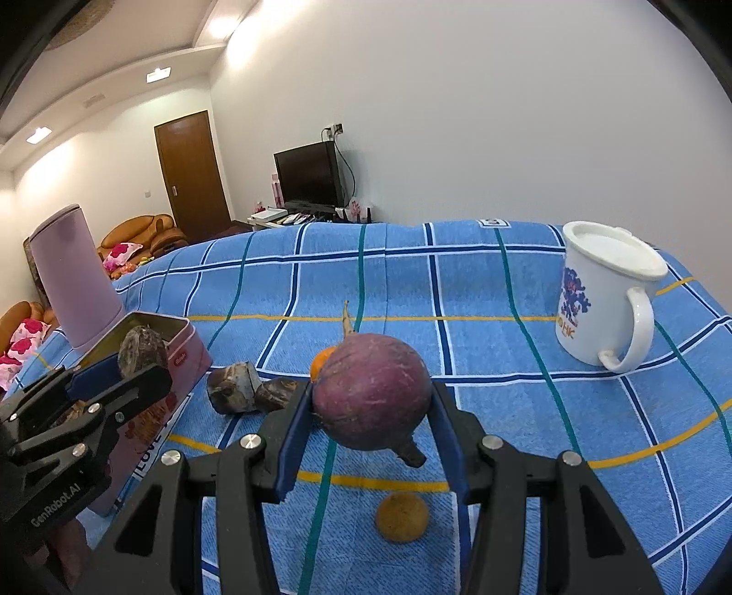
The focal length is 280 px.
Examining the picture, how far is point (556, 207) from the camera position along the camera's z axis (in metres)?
0.863

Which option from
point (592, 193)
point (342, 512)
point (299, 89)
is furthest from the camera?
point (299, 89)

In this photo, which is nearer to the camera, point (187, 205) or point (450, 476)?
point (450, 476)

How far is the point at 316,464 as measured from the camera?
0.151 metres

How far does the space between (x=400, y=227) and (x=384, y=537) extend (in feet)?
0.960

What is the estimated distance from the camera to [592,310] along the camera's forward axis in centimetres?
15.9

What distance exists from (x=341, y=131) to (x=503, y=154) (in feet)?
3.453

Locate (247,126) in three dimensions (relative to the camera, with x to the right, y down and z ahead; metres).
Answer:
(-1.338, -2.065, 2.345)

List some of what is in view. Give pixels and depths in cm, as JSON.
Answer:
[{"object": "purple root", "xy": [373, 394], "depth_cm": 9.0}, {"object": "yellow-brown ball", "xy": [403, 517], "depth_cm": 10.4}, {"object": "white mug", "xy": [604, 302], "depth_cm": 14.7}]

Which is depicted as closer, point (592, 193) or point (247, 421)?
point (247, 421)

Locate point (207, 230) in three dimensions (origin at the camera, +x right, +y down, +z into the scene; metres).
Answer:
(-2.541, -1.325, 3.735)

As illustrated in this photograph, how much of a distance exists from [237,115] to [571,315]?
3.662 metres

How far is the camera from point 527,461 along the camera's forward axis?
68mm

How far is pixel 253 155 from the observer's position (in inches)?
99.52

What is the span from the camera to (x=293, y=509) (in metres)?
0.126

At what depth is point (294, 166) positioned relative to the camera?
5.864 ft

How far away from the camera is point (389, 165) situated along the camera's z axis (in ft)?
4.555

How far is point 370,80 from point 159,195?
3613 millimetres
